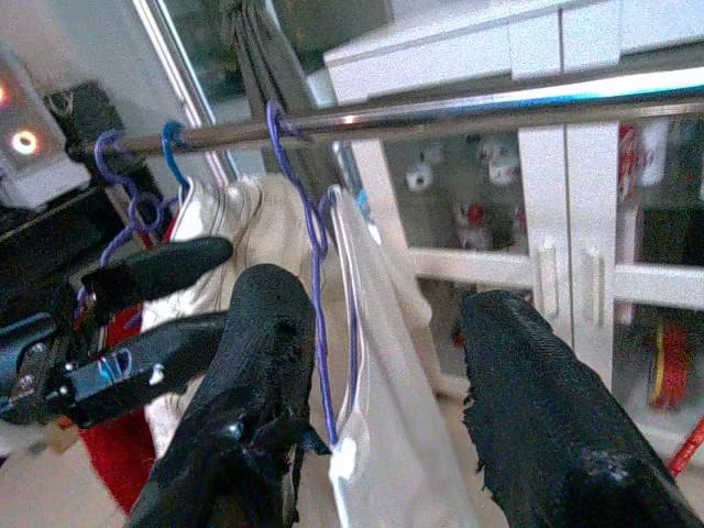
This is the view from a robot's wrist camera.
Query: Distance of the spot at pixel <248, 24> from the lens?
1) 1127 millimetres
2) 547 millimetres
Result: 1)
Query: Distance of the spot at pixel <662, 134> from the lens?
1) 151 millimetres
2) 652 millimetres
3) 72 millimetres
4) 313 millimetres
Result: 2)
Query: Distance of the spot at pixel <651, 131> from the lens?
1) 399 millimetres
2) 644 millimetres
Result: 2)
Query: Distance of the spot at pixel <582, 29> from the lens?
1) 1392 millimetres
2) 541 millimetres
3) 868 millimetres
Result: 2)
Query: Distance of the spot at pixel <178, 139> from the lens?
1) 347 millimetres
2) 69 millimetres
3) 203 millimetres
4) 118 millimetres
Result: 1)
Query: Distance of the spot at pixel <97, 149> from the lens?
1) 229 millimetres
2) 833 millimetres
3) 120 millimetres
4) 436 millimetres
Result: 4)
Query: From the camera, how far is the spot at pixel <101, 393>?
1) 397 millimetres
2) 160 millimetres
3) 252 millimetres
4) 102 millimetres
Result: 2)
